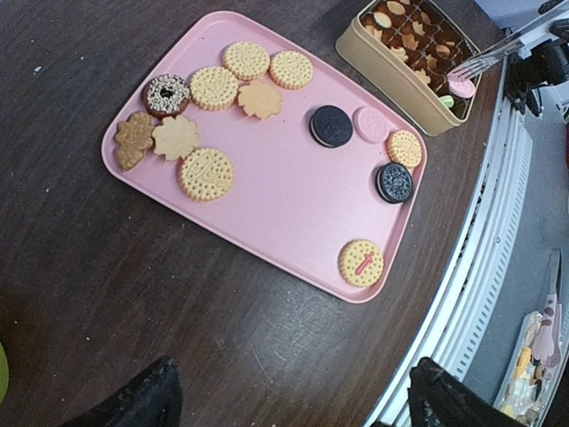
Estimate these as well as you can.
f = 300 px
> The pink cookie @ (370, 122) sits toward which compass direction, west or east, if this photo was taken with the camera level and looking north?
east
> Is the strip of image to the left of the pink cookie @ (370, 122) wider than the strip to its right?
yes
